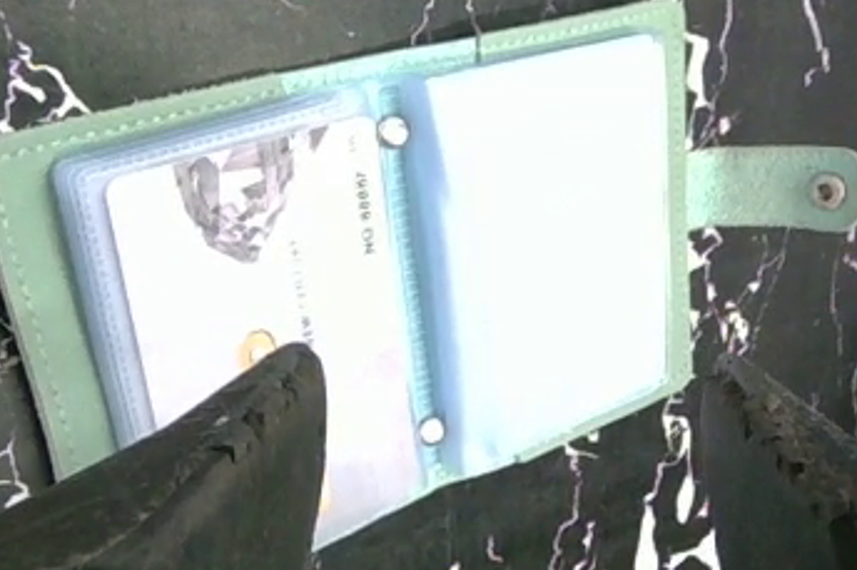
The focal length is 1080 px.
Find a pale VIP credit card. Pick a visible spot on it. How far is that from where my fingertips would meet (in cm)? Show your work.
Where the fingertips would meet: at (509, 363), depth ≈ 14.9 cm
Pale VIP credit card: at (247, 222), depth ≈ 20.0 cm
Ahead = object depth - fingertip depth = 20.0 - 14.9 = 5.1 cm
Right of the fingertips ≈ -4.9 cm
Down from the fingertips ≈ -2.0 cm
Total distance = sqrt(ahead^2 + right^2 + down^2) = sqrt(5.1^2 + (-4.9)^2 + (-2.0)^2) = 7.3 cm
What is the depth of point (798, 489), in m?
0.095
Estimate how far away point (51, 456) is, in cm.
19.5
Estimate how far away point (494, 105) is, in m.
0.228
